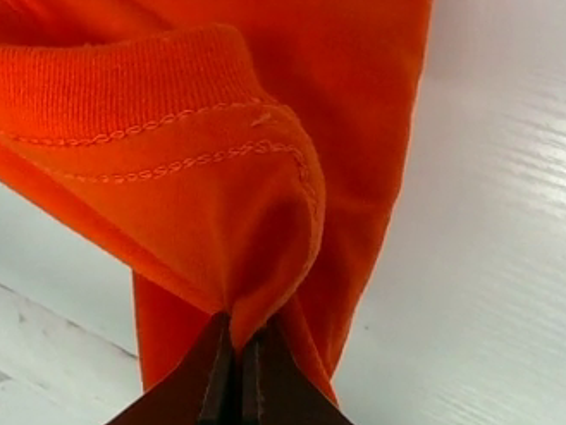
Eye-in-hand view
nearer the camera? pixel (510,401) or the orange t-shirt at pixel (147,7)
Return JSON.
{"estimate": "orange t-shirt at pixel (147,7)"}
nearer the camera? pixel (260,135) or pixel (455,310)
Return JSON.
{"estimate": "pixel (260,135)"}
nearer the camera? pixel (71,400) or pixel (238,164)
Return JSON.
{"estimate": "pixel (238,164)"}
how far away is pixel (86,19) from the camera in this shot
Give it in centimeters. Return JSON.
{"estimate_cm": 24.1}
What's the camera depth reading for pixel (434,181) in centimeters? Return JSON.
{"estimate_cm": 25.0}
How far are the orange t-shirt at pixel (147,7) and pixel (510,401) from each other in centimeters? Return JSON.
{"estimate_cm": 21.1}
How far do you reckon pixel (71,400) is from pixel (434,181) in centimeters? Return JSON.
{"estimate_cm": 30.6}
